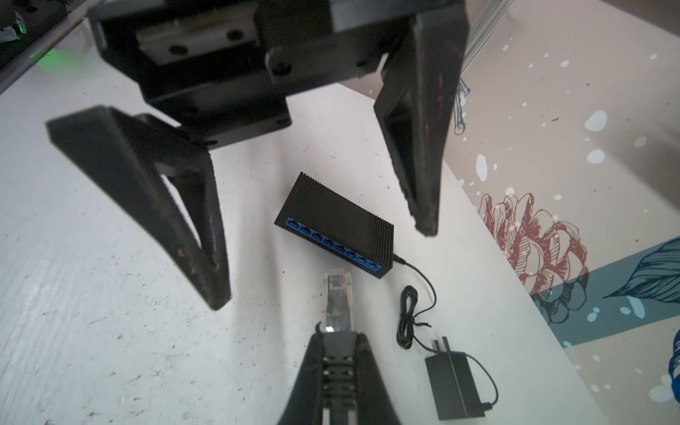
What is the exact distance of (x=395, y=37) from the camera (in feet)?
0.29

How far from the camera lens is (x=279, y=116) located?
12.4 centimetres

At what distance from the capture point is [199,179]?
123mm

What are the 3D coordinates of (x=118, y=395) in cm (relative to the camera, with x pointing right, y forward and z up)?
(-13.1, 14.2, -10.4)

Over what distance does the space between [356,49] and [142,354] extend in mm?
210

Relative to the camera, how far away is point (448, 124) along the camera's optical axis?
92 mm

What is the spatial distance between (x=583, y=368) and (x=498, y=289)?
18.4cm

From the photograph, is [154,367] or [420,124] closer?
[420,124]

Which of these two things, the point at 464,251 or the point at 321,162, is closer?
the point at 321,162

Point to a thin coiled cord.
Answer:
(407, 318)

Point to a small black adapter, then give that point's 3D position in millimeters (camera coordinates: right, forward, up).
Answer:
[454, 384], at (107, 219, -151)

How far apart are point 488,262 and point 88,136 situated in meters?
0.52

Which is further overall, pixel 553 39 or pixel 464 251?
pixel 553 39

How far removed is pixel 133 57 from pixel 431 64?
0.10 metres

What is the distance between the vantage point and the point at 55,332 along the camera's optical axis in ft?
0.47

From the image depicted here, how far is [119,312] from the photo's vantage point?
6.40 inches

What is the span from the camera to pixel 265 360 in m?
0.19

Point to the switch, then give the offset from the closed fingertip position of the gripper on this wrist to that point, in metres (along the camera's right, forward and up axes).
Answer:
(335, 224), offset (-0.003, 0.177, 0.033)

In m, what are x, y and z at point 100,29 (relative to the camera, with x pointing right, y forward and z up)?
(-0.071, 0.071, 0.050)

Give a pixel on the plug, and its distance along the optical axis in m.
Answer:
(336, 294), 0.095 m

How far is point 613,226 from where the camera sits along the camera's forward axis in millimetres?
394
